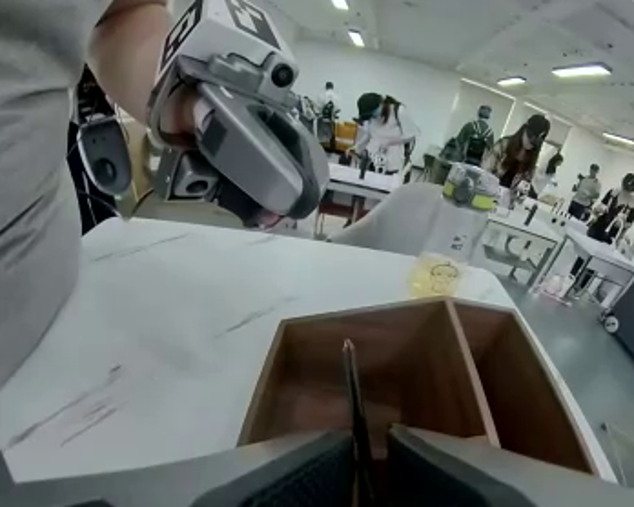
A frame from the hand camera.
Prompt: Need depth of the point at (186, 374) from the camera. Measure in m. Round it.
Response: 0.22

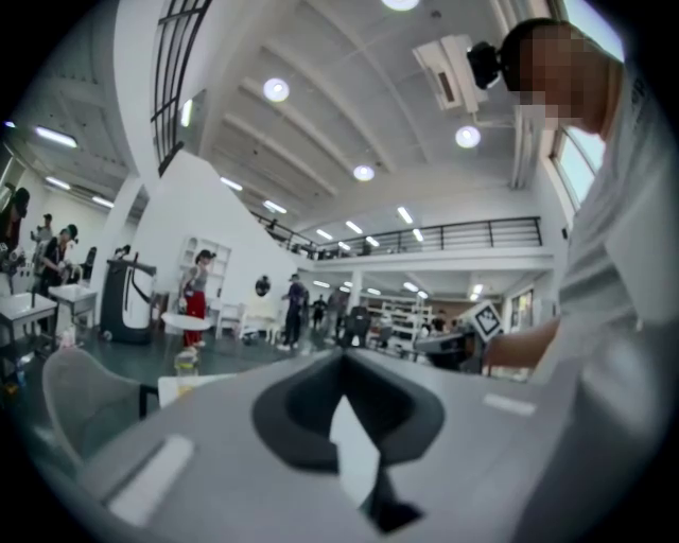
Prompt: Need depth of the point at (398, 141) from the camera. Measure in m. Round it.
Response: 4.15

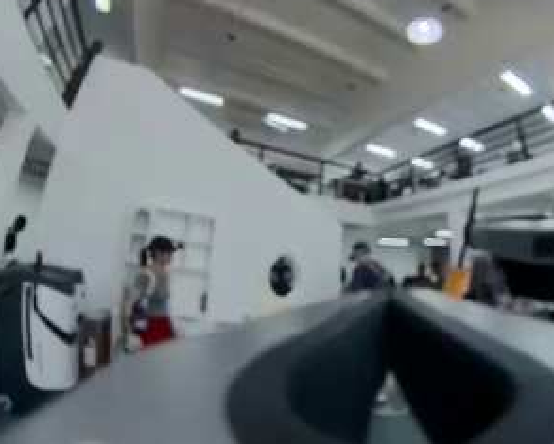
Prompt: Need depth of the point at (137, 93) from the camera. Measure in m. Round it.
Response: 3.58

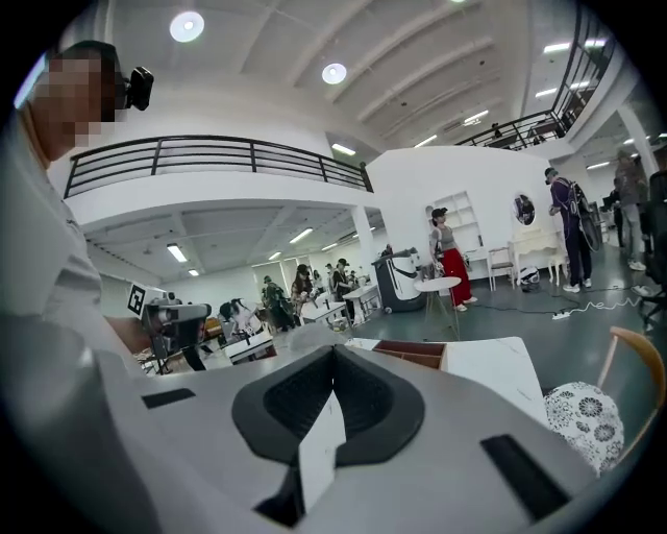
Prompt: Need depth of the point at (359, 232) from the camera. Measure in m. Round it.
Response: 3.46

